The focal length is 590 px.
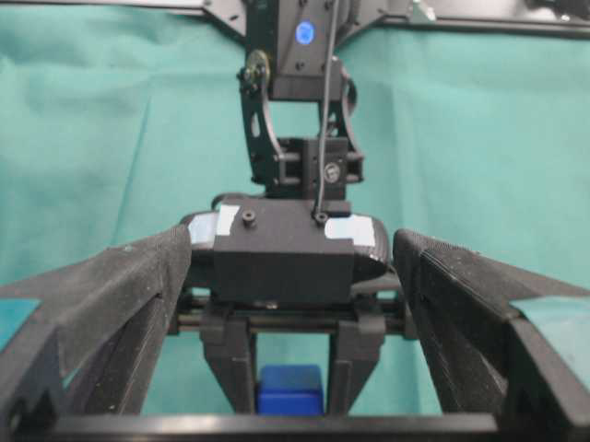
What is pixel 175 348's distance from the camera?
1.401 feet

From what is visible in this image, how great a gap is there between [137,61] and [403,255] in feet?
1.680

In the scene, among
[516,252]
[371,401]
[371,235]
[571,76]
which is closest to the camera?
[371,235]

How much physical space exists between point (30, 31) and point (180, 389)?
0.422 meters

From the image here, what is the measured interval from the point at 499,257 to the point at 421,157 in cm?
11.7

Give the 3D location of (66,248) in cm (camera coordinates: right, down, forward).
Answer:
(-17.5, 2.5, 47.1)

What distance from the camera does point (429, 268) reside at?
0.443 feet

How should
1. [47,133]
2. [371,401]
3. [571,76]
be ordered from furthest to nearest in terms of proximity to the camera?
1. [571,76]
2. [47,133]
3. [371,401]

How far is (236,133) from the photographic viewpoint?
0.550m

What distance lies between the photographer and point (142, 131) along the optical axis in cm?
54.6

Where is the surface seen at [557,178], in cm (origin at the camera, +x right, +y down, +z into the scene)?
(24.9, -3.6, 53.5)

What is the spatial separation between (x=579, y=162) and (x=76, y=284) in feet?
1.781

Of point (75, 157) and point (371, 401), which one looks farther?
point (75, 157)

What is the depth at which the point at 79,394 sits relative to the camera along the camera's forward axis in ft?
0.394

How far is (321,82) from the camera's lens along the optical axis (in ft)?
0.869

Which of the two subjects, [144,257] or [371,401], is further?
[371,401]

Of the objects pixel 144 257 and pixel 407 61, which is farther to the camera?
pixel 407 61

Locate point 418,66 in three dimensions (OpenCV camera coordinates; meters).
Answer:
(0.139, -0.157, 0.611)

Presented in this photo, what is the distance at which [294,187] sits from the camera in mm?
263

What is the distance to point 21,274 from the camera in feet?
1.496

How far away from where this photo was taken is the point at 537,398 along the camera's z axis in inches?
3.49

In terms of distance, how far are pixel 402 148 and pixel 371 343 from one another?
12.61 inches

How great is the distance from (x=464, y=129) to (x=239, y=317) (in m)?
0.383
